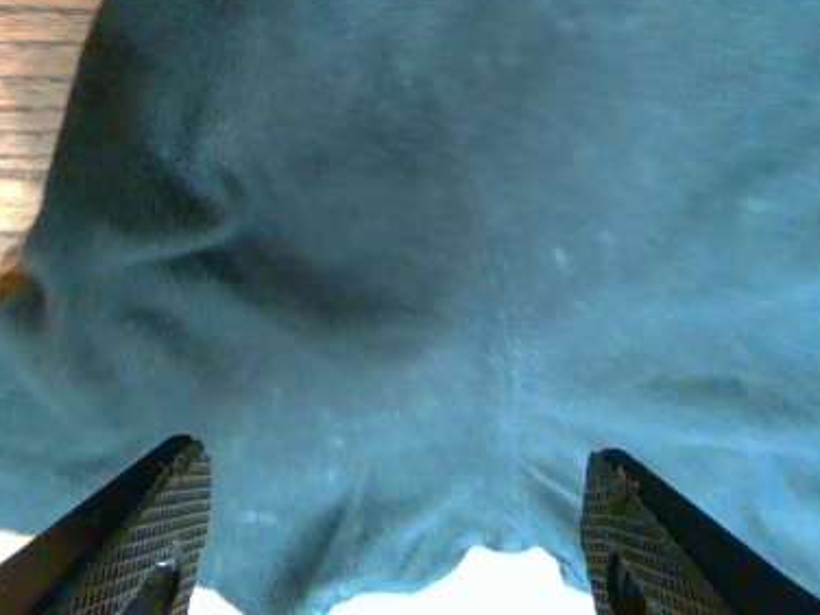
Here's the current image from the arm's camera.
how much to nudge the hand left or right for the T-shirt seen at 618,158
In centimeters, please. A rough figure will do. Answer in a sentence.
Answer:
For the fingers to line up with the T-shirt seen at 618,158, the hand should shift 4 cm right.
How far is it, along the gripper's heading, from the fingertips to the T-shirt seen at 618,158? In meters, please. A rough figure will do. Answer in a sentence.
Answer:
The T-shirt seen at 618,158 lies ahead of the gripper tips, along the gripper axis, by 0.06 m.
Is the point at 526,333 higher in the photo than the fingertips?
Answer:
Yes.
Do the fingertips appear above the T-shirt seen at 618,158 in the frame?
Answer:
No.
